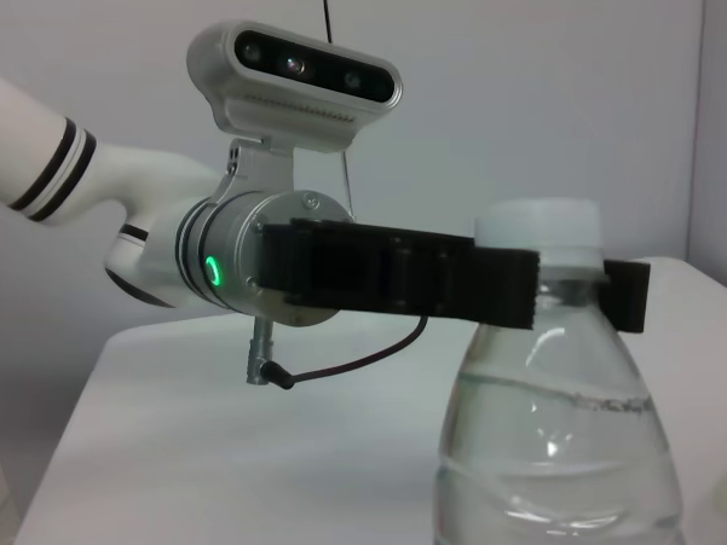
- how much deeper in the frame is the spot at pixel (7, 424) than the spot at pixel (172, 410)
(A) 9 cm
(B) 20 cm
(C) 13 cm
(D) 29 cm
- (B)
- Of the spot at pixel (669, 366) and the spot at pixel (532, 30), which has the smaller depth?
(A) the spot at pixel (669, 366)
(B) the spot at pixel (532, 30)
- (A)
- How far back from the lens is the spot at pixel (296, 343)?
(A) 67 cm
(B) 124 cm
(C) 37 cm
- (A)
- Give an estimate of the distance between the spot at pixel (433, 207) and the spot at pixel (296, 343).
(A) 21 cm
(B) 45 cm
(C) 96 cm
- (A)
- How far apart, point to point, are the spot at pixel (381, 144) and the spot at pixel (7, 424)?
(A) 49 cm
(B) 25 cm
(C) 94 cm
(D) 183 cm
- (A)
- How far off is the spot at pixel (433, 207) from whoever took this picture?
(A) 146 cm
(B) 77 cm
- (B)
